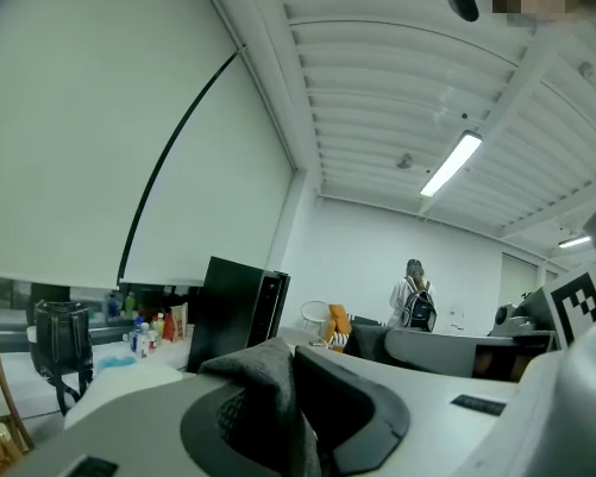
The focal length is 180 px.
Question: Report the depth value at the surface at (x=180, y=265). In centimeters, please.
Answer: 102.5 centimeters

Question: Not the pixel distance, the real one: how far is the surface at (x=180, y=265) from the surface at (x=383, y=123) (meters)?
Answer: 2.355 meters

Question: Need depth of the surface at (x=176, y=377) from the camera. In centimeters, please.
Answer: 62.5 centimeters

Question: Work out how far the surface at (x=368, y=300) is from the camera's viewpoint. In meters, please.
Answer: 2.890 meters

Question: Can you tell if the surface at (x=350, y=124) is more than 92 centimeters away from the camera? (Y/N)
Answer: Y

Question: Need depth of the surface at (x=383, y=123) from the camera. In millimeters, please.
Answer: 1744 millimeters

